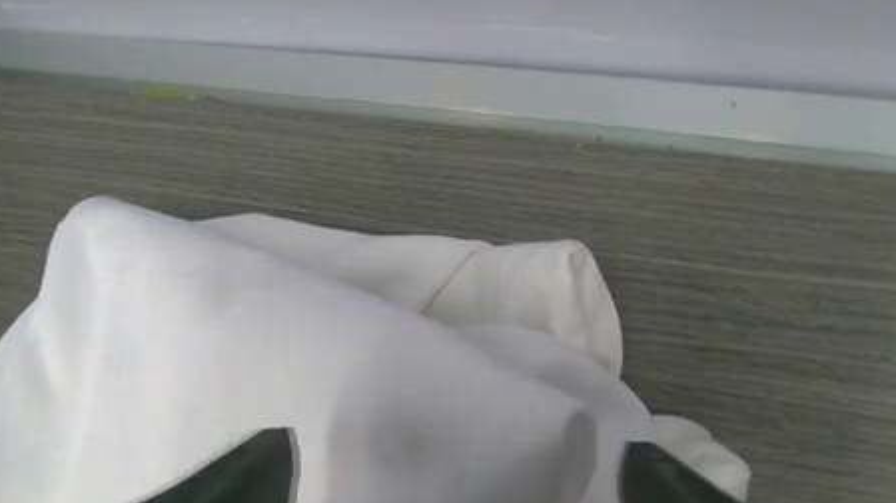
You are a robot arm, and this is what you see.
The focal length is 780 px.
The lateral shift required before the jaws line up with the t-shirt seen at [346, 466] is 3 cm left.
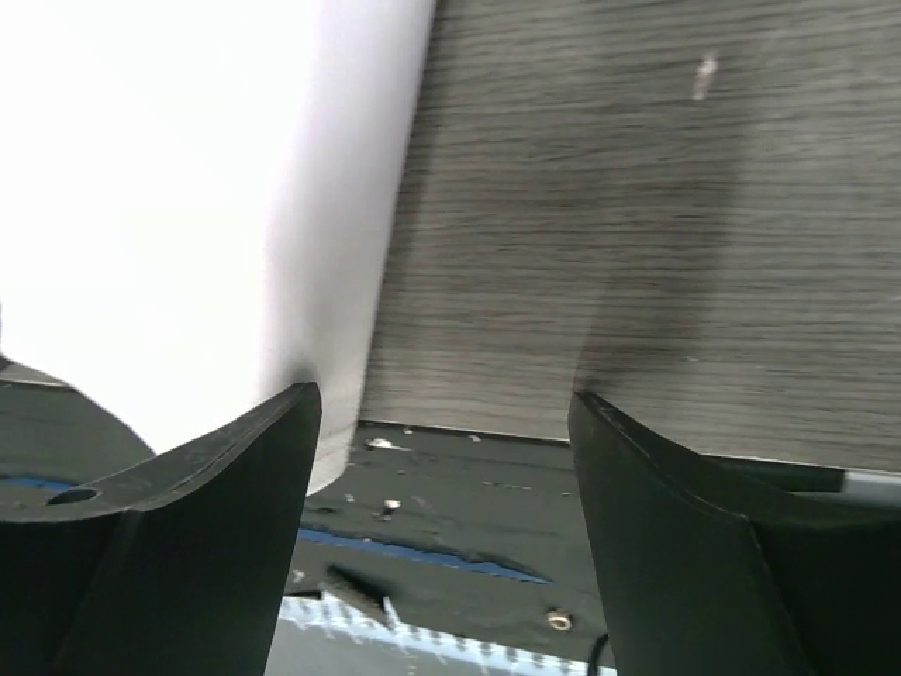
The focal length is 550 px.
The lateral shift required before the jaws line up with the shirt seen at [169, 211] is 8 cm left.
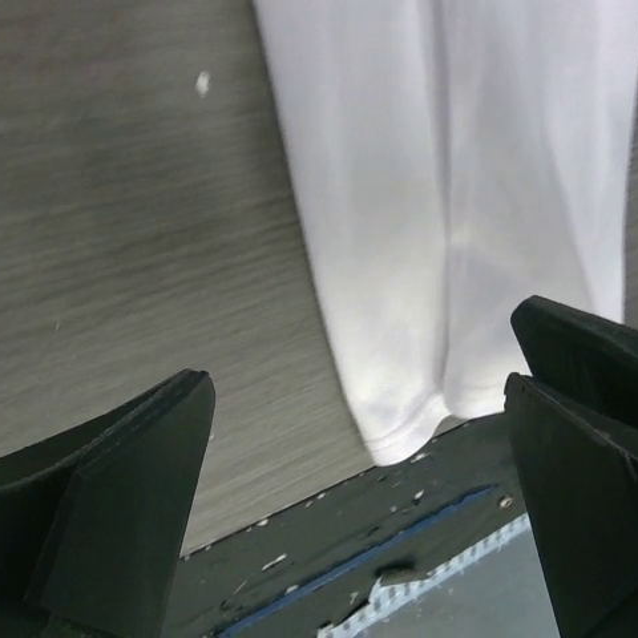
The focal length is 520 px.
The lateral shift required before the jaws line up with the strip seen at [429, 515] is 4 cm right.
